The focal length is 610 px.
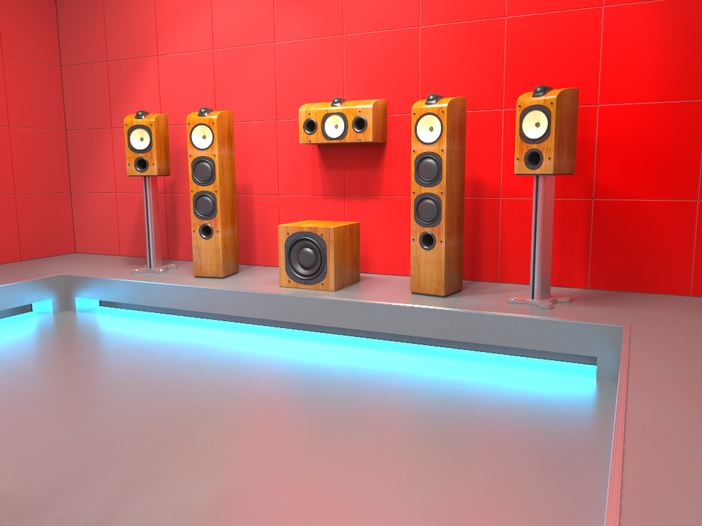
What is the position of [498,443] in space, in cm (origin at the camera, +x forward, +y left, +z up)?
(206, -50, -61)

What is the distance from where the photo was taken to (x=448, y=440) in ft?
6.85

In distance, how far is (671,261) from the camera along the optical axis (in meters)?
3.19

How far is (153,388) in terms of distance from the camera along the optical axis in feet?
8.54

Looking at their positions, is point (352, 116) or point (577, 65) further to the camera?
point (352, 116)

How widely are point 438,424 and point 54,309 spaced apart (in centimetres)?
289

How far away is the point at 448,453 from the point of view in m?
1.99

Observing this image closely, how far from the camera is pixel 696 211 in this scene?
3.11 m

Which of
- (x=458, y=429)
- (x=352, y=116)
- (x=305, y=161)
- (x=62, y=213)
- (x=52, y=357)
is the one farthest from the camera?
(x=62, y=213)

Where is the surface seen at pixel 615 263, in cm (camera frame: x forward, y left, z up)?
(331, -144, 0)

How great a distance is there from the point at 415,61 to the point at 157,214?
1.96 m

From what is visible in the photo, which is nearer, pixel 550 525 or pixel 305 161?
pixel 550 525

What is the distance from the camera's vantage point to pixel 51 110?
4791 millimetres

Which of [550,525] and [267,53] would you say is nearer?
[550,525]

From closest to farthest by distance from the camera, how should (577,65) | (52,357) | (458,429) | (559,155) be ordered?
(458,429), (559,155), (52,357), (577,65)

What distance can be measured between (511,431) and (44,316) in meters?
3.09

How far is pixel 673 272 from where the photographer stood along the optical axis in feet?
10.5

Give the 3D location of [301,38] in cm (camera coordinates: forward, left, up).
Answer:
(392, 32, 145)

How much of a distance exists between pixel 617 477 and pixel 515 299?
175 cm

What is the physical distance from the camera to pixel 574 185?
11.0ft

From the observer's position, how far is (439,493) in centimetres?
174

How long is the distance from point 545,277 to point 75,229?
3830mm

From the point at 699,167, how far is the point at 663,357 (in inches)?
54.9
